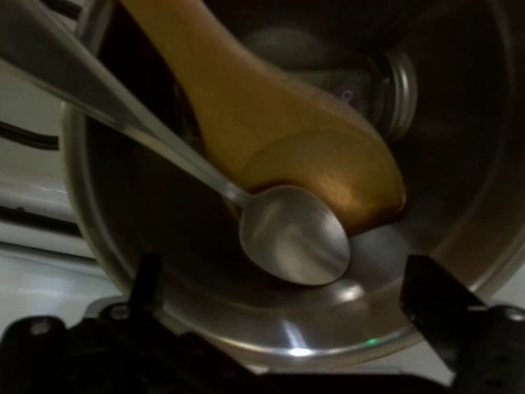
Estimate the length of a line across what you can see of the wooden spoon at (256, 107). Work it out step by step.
True size ≈ 4.1 cm
Edges: (216, 166), (283, 71)
Size in pixels = √((283 − 216)² + (166 − 71)²) = 116 px
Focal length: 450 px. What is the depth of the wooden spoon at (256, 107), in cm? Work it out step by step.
Distance from the camera = focal length × true size / size in pixels = 450 × 4.1 / 116 = 15.9 cm
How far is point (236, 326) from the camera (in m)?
0.179
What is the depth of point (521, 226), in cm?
16.1
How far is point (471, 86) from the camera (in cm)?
17.6
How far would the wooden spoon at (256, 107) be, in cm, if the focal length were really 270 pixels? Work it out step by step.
Distance from the camera = focal length × true size / size in pixels = 270 × 4.1 / 116 = 9.5 cm
